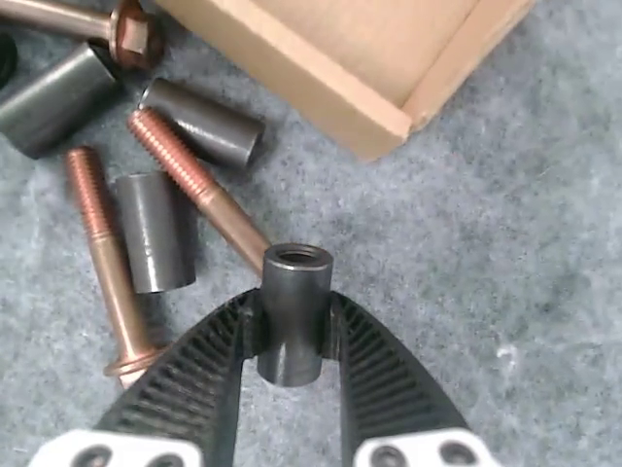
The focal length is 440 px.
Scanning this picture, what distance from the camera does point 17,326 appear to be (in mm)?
136

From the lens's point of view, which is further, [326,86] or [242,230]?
[242,230]

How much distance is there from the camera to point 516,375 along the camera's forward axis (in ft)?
0.51

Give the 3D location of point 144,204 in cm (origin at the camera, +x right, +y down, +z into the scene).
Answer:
(-5.0, -0.8, 12.5)

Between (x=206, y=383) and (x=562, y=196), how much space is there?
135 mm

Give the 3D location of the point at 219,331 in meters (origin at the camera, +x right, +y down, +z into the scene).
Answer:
(-0.025, 0.023, 0.106)

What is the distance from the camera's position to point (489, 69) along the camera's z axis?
6.01 inches

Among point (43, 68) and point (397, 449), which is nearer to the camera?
point (397, 449)

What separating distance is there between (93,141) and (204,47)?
0.151 ft

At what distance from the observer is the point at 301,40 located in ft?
0.32

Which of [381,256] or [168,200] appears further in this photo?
[381,256]

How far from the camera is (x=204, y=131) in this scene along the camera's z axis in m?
0.13

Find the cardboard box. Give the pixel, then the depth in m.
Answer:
(322, 84), 0.100 m

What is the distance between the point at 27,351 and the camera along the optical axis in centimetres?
13.7

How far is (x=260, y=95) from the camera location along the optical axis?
14.4 centimetres

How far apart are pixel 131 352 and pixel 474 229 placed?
0.385ft

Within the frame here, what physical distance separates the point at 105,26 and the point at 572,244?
0.17m

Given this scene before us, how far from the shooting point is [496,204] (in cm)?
15.3

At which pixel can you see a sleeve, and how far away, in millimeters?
(292, 341), 115 millimeters
